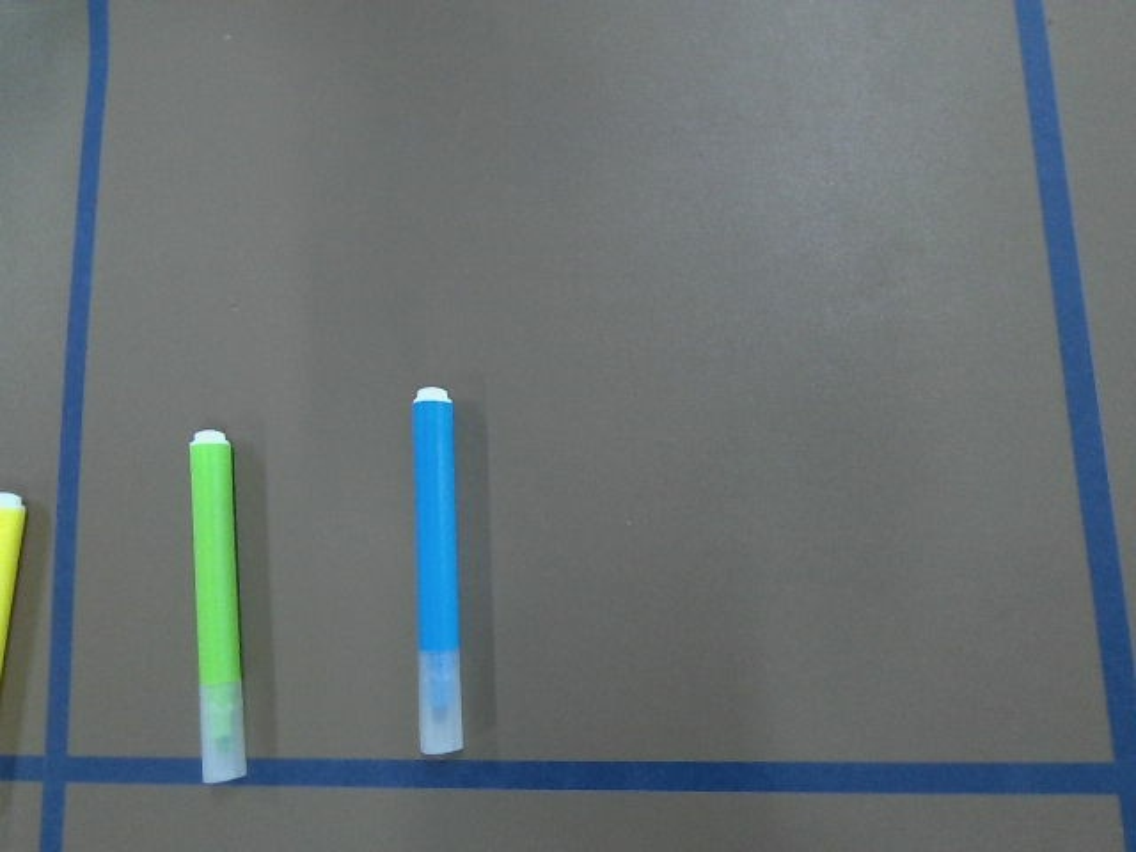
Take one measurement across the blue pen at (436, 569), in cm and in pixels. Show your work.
Physical size ≈ 13.4 cm
Edge pixels: (433, 387), (441, 753)
Apparent size = √((441 - 433)² + (753 - 387)²) = 366 px
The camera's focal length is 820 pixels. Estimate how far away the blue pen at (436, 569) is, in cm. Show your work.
Distance from the camera = focal length · physical size / apparent size = 820 · 13.4 / 366 = 30.0 cm
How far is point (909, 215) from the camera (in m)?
0.307
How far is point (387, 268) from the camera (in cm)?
34.0
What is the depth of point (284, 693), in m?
0.316
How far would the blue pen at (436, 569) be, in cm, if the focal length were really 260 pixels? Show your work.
Distance from the camera = focal length · physical size / apparent size = 260 · 13.4 / 366 = 9.5 cm
